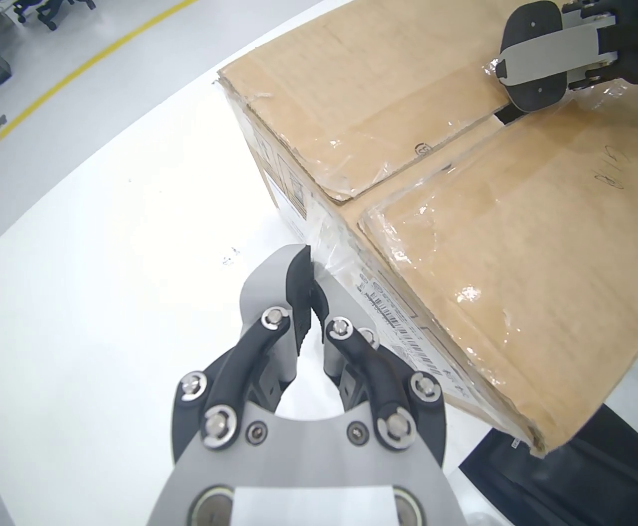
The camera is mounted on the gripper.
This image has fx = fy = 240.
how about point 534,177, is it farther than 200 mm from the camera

No

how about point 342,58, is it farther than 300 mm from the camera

No

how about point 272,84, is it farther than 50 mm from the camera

Yes

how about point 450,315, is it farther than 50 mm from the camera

Yes

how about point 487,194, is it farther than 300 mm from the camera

No

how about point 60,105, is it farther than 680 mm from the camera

Yes

